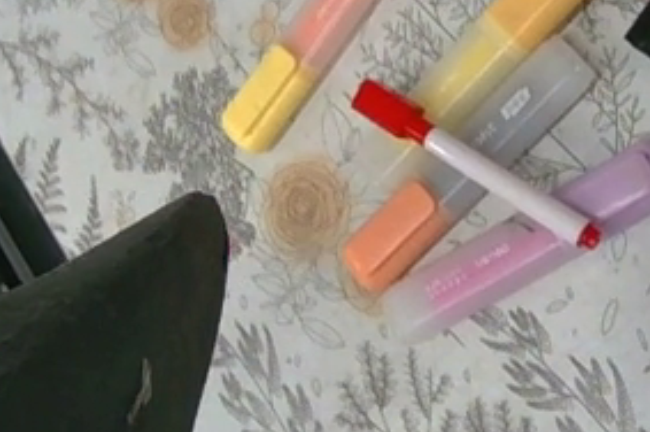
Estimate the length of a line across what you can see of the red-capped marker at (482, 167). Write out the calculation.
Real span ~ 10.6 cm
Endpoints: (356, 90), (601, 241)
Apparent span = sqrt((601 - 356)**2 + (241 - 90)**2) = 288 px
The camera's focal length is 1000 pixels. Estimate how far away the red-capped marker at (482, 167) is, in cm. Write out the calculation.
Distance = focal length * real span / apparent span = 1000 * 10.6 / 288 = 36.8 cm
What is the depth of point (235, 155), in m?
0.418
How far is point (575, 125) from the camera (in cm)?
36.1
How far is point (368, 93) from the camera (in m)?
0.366
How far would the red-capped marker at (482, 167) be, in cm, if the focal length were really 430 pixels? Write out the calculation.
Distance = focal length * real span / apparent span = 430 * 10.6 / 288 = 15.8 cm
